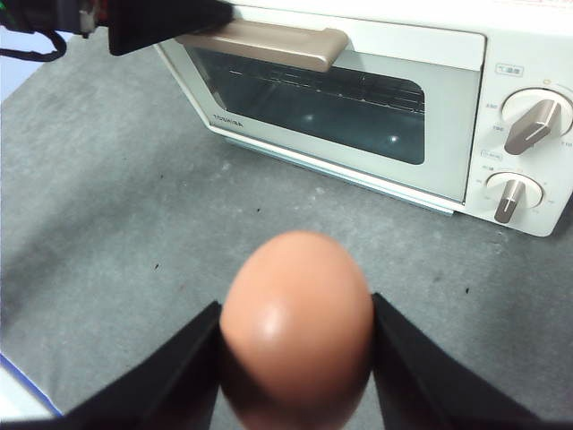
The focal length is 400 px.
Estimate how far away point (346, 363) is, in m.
0.095
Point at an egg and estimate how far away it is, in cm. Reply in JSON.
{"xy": [295, 326], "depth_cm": 9.3}
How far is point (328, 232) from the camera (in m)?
0.396
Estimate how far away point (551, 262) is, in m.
0.328
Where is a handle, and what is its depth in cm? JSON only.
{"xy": [269, 42], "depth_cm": 26.6}
